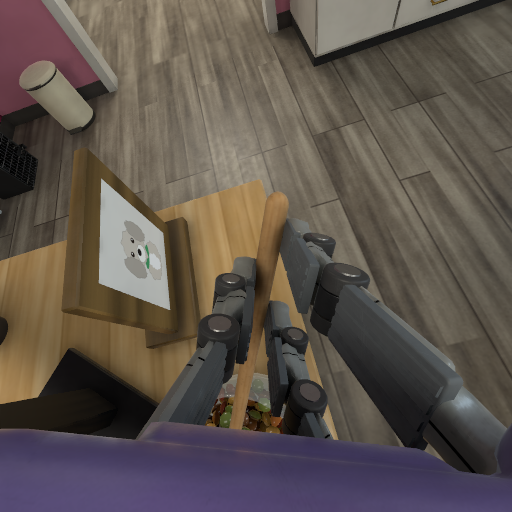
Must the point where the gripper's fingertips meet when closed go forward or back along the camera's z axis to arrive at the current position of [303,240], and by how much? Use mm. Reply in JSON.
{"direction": "back", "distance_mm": 32}

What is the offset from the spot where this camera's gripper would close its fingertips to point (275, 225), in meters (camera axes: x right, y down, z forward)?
(0.006, -0.035, -0.005)

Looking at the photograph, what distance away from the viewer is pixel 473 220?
3.875 ft

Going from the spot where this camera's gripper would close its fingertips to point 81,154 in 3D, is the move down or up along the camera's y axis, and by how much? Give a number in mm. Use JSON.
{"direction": "up", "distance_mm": 126}

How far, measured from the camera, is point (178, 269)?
1.355ft

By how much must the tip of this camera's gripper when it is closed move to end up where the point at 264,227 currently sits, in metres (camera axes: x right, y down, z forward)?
(0.000, -0.034, -0.002)

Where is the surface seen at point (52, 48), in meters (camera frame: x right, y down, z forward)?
(-1.358, -1.385, 1.770)

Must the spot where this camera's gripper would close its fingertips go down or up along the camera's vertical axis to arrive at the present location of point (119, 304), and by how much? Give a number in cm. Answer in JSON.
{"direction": "down", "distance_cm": 3.0}

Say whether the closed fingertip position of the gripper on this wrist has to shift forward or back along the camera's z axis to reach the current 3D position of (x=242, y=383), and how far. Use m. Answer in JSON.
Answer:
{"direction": "forward", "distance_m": 0.046}

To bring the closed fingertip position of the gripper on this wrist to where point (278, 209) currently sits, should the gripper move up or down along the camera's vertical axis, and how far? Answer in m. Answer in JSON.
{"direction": "up", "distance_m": 0.043}

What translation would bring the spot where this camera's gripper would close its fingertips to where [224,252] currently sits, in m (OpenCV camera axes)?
(-0.056, -0.024, 0.285)

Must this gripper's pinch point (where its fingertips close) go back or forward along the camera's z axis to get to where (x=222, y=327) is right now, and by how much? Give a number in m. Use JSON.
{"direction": "back", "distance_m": 0.054}

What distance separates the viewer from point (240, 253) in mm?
425

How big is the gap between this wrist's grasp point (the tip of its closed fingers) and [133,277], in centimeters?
21.1

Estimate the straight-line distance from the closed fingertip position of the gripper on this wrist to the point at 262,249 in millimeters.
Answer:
22

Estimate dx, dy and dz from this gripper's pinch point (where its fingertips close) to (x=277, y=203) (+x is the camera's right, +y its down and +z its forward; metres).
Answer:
(0.006, -0.045, -0.009)

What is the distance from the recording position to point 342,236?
1.271 m

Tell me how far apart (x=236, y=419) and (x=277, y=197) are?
17.7cm
